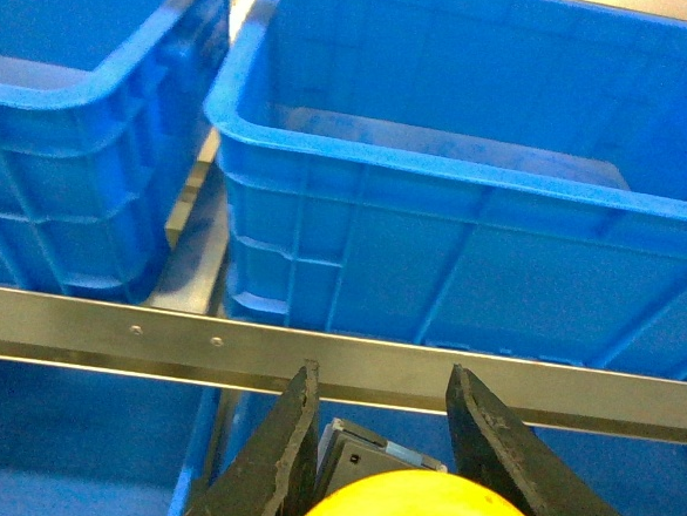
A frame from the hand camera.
Query: Depth estimate for the point at (405, 404), please. Report lengths in centimetres.
Result: 37.5 cm
Query: Please tell me whether the point at (160, 73) or the yellow button at (408, 511) is farther from the camera.
Result: The point at (160, 73)
Query: Determine whether the point at (610, 54) or the point at (607, 257) is closer to the camera.
Result: The point at (607, 257)
Query: How far is the point at (52, 127) from me, looking through this camera? Report lengths in centimetres.
Result: 22.0 cm
Query: Which is at less depth: the point at (223, 92) or the point at (442, 279)?
Result: The point at (223, 92)
